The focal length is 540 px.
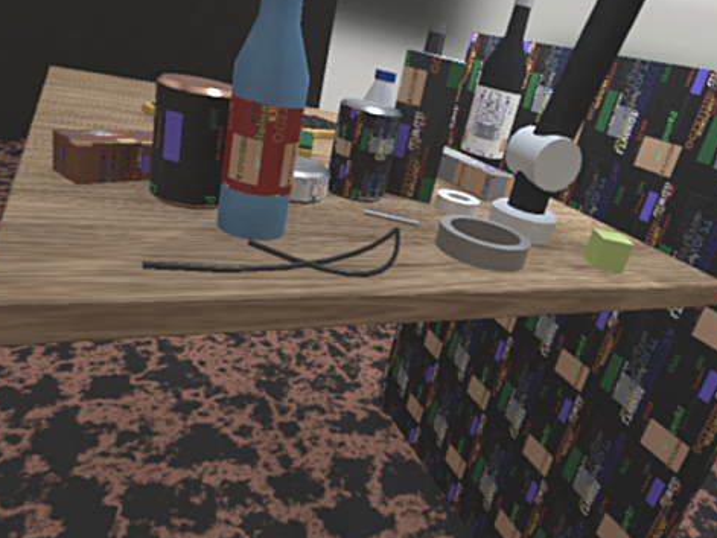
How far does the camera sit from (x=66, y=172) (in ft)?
1.699

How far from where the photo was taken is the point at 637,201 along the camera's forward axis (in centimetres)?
95.8

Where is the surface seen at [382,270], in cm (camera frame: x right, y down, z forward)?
(2.1, 0.1, 45.9)

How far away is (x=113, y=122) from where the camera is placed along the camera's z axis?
75.6 centimetres

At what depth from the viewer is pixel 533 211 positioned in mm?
622

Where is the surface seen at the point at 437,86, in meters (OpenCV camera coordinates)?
(0.097, -0.223, 0.651)

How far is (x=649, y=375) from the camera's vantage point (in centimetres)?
93.8

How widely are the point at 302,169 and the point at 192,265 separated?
228 millimetres

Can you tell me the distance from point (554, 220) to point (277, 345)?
5.053 feet

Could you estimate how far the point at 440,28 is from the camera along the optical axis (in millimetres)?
870

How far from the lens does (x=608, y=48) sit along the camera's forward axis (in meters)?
0.557

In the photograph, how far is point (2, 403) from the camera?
1528mm

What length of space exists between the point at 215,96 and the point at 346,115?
0.182 meters

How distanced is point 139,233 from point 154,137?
108 millimetres

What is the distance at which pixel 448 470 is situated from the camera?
1483 mm

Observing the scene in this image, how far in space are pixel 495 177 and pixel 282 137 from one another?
0.422 m

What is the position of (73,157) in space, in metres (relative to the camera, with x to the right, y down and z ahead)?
(-0.254, -0.100, 0.503)
